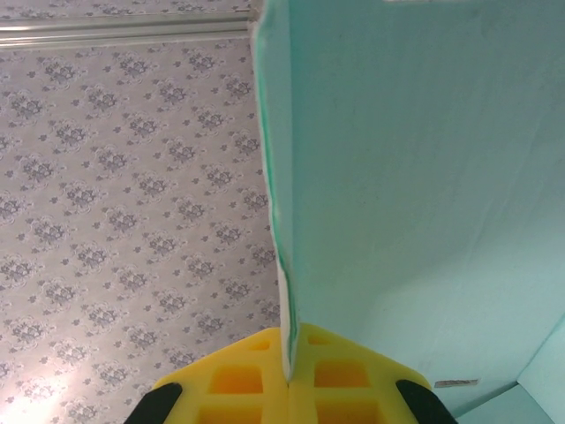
Which one is more in the foreground, the card seen at x=415, y=177 or the spot at pixel x=52, y=296?
Options: the card seen at x=415, y=177 | the spot at pixel x=52, y=296
=> the card seen at x=415, y=177
Please tell me the depth of the spot at pixel x=325, y=382 as seen from the camera.
Options: 5.1 inches | 1.6 inches | 0.9 inches | 2.8 inches
=> 2.8 inches
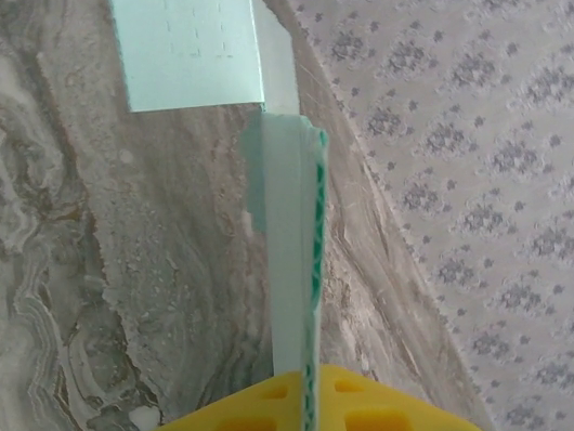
Please tell me the depth of the spot at pixel x=472, y=101 as seen from the camera.
Options: 11.3 inches | 20.2 inches
=> 20.2 inches
